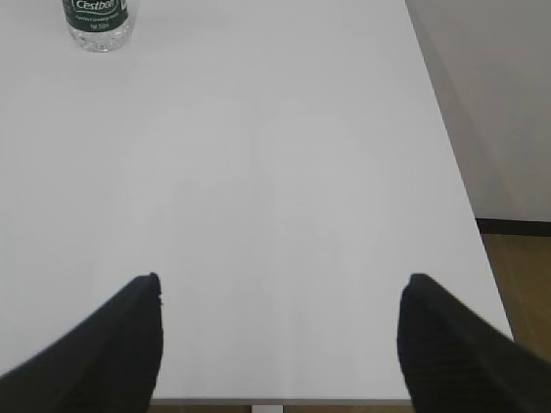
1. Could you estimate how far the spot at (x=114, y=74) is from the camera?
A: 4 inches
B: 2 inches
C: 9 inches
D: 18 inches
D
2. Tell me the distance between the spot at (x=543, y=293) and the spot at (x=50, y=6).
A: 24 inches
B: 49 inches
B
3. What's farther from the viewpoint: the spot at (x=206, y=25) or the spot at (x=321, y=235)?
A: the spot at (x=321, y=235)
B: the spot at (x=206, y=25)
B
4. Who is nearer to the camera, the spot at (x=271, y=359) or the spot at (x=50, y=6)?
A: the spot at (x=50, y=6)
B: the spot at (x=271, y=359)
B
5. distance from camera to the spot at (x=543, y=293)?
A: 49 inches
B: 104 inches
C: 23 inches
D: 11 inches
A
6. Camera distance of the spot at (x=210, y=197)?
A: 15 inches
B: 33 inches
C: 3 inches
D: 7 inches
A
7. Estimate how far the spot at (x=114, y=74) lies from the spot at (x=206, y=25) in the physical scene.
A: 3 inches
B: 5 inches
B
